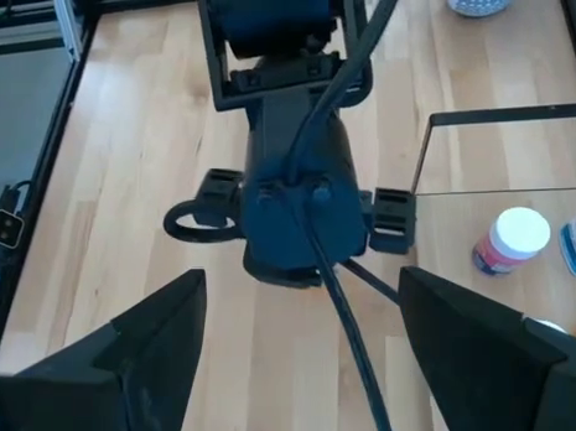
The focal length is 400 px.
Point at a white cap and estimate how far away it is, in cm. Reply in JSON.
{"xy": [520, 230], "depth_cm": 30.9}
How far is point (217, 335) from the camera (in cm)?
45.3
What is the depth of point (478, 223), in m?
0.394
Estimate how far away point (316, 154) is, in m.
0.183
